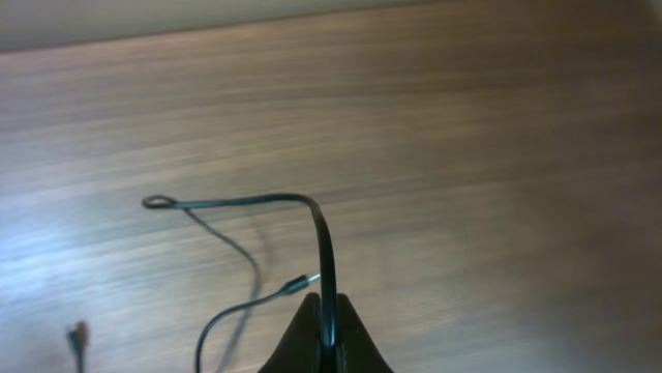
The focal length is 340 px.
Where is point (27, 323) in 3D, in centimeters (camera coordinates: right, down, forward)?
(-27.6, 12.7, 30.5)

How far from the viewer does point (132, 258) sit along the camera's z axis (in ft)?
1.08

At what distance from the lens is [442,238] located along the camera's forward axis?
1.197 feet

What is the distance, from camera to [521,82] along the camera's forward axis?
0.43 meters

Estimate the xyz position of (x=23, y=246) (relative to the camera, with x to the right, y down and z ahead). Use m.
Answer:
(-0.294, 0.058, 0.321)

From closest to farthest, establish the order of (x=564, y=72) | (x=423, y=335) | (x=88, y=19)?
1. (x=423, y=335)
2. (x=88, y=19)
3. (x=564, y=72)

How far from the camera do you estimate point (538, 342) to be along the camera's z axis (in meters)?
0.35

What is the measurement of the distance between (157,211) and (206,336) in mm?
132

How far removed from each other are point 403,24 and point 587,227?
329 mm

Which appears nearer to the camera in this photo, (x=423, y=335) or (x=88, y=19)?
(x=423, y=335)

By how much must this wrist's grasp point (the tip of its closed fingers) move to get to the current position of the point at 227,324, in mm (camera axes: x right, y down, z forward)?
(-97, 99, 227)

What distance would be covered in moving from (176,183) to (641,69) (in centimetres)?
61.4

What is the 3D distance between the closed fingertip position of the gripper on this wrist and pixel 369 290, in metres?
0.26

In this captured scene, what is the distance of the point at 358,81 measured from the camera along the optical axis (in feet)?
1.32

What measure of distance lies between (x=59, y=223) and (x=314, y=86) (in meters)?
0.30

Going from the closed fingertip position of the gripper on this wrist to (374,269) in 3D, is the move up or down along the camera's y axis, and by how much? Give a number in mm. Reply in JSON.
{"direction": "down", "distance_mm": 53}

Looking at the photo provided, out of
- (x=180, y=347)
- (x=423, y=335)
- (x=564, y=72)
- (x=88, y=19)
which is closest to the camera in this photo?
(x=180, y=347)

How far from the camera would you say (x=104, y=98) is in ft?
1.20

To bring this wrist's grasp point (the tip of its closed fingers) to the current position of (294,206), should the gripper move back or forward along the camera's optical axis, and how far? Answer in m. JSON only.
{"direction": "forward", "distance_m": 0.262}

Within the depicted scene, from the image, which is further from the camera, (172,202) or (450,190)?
(450,190)

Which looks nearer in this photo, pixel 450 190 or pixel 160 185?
pixel 160 185

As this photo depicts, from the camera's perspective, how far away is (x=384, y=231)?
360 millimetres

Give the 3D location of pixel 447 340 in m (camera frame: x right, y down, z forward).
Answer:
(0.121, 0.157, 0.339)

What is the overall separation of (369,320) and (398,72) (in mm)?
288

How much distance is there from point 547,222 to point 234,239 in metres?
0.35

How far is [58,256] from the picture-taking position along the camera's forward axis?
32.2 centimetres

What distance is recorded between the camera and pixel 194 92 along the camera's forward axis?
378 mm
